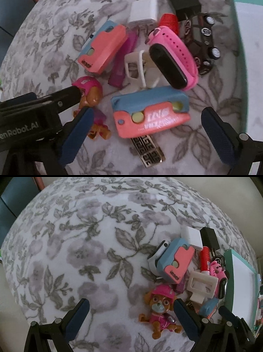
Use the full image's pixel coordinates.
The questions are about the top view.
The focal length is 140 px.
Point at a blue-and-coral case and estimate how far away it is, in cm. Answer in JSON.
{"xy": [150, 111], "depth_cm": 11.1}
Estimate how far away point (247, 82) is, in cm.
10.1
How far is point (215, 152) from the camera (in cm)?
11.0
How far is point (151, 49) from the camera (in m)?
0.112
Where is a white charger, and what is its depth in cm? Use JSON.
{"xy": [143, 12], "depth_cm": 17.5}
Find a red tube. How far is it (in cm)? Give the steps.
Position in the image: (170, 21)
Edges: (160, 17), (179, 26)
Apparent size = sqrt((179 - 160)**2 + (26 - 17)**2) = 21 px
Real size ~ 2.6 cm
Depth = focal length * real size / apparent size = 140 * 2.6 / 21 = 17.3 cm
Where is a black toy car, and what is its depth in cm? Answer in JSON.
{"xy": [206, 42], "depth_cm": 12.8}
